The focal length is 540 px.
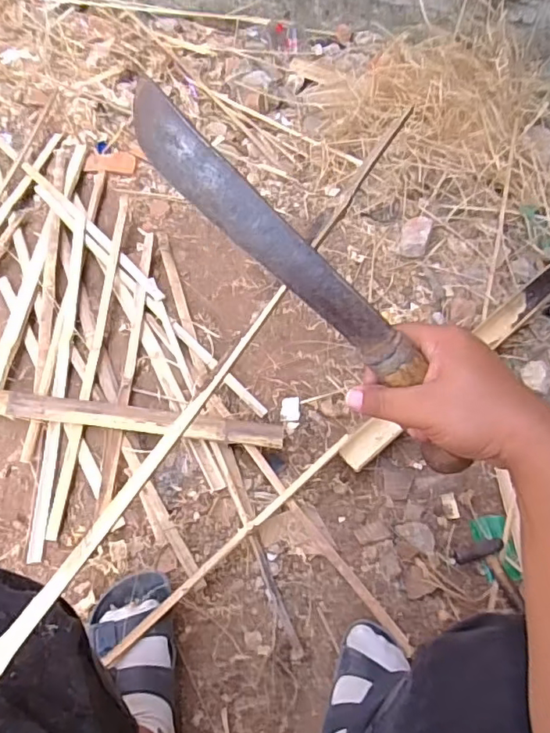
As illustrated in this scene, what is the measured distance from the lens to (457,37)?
4.940 feet

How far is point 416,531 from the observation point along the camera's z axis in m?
0.836

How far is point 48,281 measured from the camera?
1.053 m

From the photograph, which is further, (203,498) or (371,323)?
(203,498)

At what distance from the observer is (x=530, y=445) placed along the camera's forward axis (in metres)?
0.315

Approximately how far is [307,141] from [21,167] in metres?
0.702

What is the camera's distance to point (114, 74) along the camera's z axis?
1464mm

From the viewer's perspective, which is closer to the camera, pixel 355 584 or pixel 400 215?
pixel 355 584

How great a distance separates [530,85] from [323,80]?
571mm

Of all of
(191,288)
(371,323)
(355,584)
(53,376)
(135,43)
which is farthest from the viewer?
(135,43)

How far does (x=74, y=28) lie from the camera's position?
1610 millimetres

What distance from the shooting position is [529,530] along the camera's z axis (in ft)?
1.047

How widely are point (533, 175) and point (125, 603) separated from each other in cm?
129.0

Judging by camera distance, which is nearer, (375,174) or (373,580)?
(373,580)

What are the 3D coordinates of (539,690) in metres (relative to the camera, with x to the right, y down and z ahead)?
(0.146, 0.179, 0.296)

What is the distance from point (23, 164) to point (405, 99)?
0.951 meters

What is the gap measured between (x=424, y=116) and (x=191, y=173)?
4.086ft

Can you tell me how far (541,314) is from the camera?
109.2 centimetres

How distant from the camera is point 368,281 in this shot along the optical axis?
3.843 feet

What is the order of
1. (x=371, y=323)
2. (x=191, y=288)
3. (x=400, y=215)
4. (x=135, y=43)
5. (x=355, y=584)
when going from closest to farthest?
1. (x=371, y=323)
2. (x=355, y=584)
3. (x=191, y=288)
4. (x=400, y=215)
5. (x=135, y=43)

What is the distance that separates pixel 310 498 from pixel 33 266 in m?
0.739

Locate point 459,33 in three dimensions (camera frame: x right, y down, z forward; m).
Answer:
(0.519, -0.936, 1.505)

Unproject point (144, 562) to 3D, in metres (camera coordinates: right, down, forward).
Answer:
(-0.192, 0.288, 0.789)
